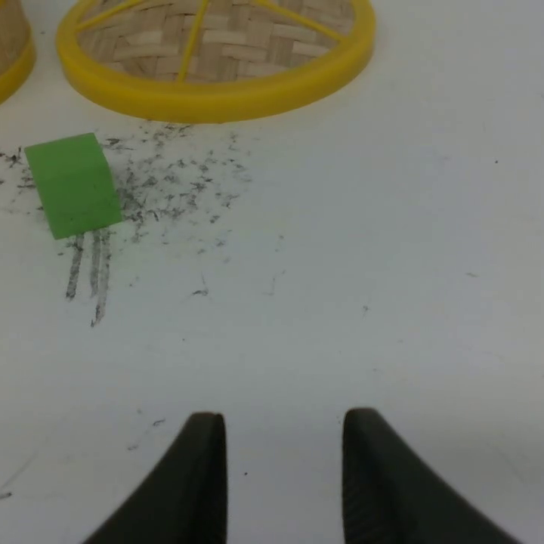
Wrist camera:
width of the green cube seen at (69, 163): 3 centimetres
